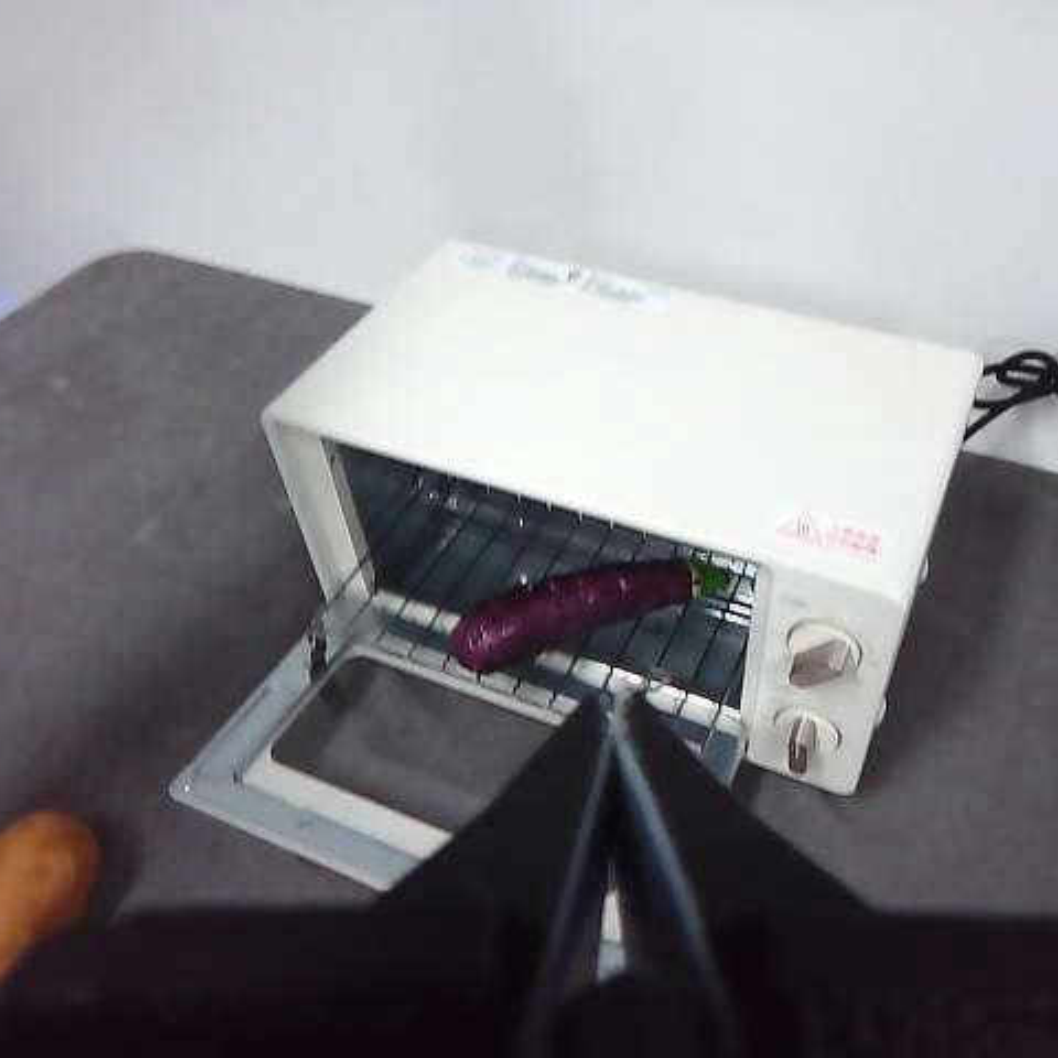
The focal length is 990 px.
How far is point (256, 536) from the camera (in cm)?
76.6
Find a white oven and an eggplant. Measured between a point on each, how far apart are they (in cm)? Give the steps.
White oven: at (527, 419), depth: about 54.7 cm
Eggplant: at (552, 611), depth: about 55.9 cm
Offset across the image: about 10.8 cm
Depth offset = 55.9 - 54.7 = 1.2 cm
Distance = sqrt(offset across the image^2 + depth offset^2) = sqrt(10.8^2 + 1.2^2) = 10.9 cm
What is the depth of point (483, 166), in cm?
84.3
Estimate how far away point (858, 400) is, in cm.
55.4
